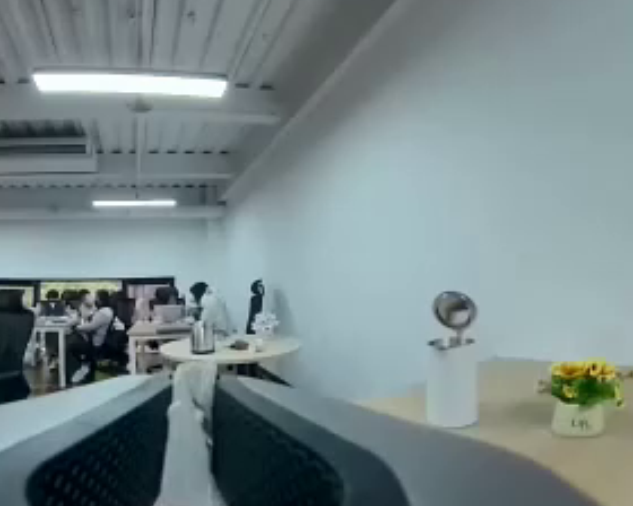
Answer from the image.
Distance of pixel [276, 129] from camera < 5.9 m?
Yes.

Pixel [319, 339] to pixel [41, 181], how far? Reply in plain English.
The distance from pixel [319, 339] to pixel [41, 181] is 4.26 m.

Quick one: depth of pixel [295, 195]? Reply in plain English.
The camera sees pixel [295, 195] at a depth of 3.49 m.

What's the z-distance of pixel [186, 193] from the camera? Reply in plain English.
The estimated depth of pixel [186, 193] from the camera is 4.97 m.

